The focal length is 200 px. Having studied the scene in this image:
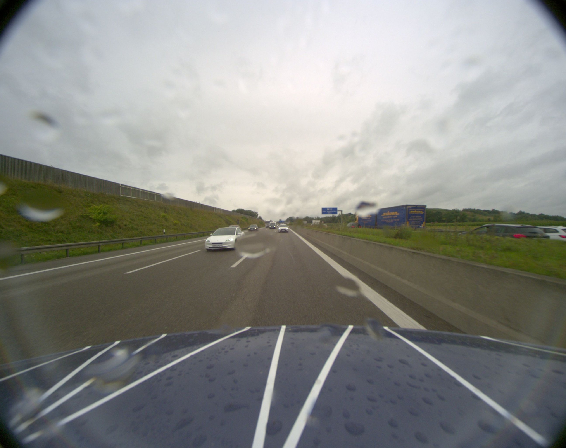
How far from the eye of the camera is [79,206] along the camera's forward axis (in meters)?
20.3

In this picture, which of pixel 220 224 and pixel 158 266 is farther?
pixel 220 224

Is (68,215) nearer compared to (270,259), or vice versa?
(270,259)

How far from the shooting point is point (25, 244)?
41.9ft

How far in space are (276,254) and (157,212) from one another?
101 feet

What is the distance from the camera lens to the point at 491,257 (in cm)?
399

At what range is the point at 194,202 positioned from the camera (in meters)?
56.1

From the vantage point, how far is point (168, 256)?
11.5 meters

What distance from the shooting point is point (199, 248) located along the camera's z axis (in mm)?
15039

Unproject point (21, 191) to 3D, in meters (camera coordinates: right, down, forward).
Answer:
(-22.33, -2.94, 16.92)

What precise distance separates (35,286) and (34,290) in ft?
1.37

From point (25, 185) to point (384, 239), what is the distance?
29.3 metres

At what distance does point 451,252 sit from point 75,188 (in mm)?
35392

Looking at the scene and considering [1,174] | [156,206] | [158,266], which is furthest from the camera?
[156,206]

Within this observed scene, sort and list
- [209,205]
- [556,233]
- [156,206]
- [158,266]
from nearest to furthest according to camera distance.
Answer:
[158,266]
[556,233]
[156,206]
[209,205]

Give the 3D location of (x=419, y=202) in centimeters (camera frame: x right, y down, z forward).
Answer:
(1641, -282, 2402)

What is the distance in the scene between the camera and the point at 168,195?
43.3m

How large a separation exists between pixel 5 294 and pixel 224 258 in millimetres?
6542

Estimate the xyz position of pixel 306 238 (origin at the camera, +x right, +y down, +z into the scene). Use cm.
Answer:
(226, 128, 2025)

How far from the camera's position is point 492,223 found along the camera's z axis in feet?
255

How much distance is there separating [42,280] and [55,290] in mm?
2219

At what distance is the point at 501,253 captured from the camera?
13.3 feet

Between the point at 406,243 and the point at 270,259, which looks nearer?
the point at 406,243
